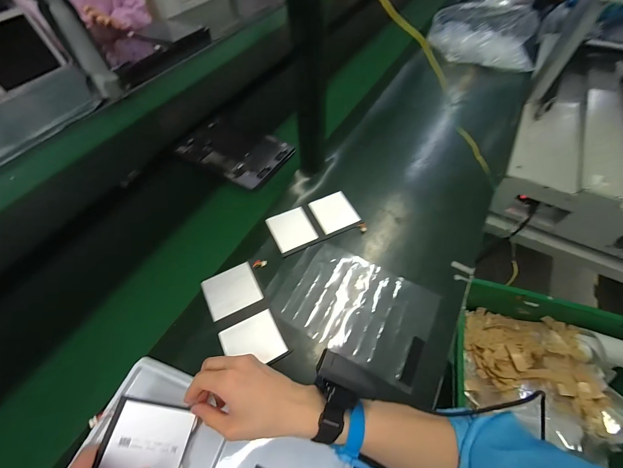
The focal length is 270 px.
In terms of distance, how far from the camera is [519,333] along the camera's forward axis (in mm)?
645

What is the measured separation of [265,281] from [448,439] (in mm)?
318

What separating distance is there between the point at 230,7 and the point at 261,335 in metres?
1.91

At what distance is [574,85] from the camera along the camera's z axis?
812 mm

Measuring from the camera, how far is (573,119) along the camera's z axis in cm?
68.8

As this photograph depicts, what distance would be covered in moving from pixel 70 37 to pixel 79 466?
2.895 ft

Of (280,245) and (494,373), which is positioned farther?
(494,373)

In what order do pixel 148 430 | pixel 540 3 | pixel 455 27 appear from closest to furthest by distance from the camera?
pixel 148 430 → pixel 455 27 → pixel 540 3

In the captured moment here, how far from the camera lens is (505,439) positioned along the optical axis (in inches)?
10.87

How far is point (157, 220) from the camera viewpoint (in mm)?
598

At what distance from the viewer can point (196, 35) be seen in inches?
38.17

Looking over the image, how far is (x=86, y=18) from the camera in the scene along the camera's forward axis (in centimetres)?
95.2

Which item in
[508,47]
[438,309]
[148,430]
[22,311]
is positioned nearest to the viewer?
[148,430]

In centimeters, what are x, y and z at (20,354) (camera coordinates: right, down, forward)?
(-61.7, 25.4, 56.6)

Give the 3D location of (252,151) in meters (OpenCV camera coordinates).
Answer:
(-0.140, -0.195, 0.633)

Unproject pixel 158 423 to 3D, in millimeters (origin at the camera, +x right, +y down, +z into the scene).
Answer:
(-185, 228, 322)

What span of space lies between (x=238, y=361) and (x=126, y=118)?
0.87 meters

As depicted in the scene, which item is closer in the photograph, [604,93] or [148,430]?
[148,430]

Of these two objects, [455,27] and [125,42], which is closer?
[455,27]

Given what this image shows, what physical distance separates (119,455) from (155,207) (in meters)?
0.45

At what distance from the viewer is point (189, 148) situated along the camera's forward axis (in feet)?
2.13

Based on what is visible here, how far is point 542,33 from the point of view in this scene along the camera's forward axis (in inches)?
44.71

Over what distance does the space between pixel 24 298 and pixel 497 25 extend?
1.39 metres
